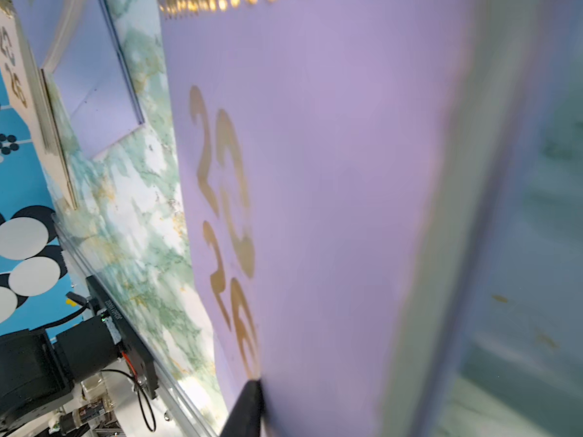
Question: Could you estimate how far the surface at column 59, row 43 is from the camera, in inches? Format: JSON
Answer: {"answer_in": 9.2}

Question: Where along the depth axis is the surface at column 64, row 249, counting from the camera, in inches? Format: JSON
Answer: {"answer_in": 23.2}

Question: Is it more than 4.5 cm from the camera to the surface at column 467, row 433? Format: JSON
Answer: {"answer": true}

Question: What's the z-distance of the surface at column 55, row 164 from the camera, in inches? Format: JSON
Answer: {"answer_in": 15.5}

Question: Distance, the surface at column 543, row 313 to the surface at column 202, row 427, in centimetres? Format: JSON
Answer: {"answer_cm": 30.0}

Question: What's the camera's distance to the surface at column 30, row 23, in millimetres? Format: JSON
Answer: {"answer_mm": 254}

